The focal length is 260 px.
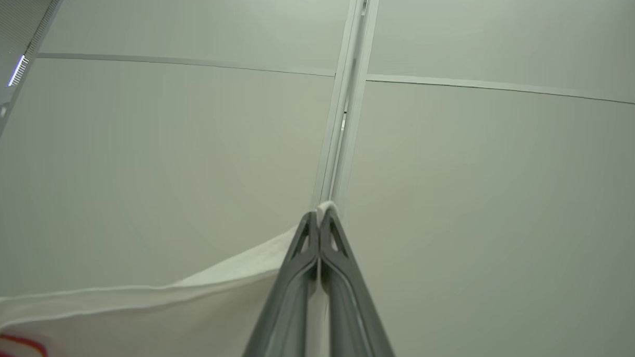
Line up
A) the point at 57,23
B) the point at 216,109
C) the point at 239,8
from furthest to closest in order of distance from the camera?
the point at 57,23 → the point at 239,8 → the point at 216,109

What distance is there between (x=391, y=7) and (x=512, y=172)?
1.384ft

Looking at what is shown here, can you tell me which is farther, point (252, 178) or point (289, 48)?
point (289, 48)

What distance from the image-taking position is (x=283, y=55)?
0.56m

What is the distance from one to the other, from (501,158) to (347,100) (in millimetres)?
301

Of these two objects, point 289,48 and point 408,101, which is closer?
point 408,101

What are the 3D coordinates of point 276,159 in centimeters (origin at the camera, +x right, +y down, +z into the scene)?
(-8.0, -3.6, 49.7)

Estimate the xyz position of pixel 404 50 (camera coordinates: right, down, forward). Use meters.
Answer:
(0.177, -0.261, 0.539)

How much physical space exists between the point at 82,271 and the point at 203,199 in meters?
0.28

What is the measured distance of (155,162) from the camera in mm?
526

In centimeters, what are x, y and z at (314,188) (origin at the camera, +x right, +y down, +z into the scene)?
(-0.7, 1.9, 47.3)

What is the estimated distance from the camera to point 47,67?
0.65 m

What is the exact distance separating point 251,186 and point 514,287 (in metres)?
0.48

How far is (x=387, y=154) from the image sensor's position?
1.581 feet

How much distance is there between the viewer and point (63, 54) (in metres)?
0.66

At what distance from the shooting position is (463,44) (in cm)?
52.9

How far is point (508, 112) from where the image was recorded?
1.575ft

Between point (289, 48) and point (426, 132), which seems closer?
point (426, 132)

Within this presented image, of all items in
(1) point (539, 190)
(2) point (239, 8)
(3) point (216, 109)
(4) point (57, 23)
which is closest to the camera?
(1) point (539, 190)

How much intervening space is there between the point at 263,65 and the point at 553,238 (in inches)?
24.66

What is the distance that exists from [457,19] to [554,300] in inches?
21.88

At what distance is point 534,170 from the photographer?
1.459ft

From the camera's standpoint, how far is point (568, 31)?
1.687 feet
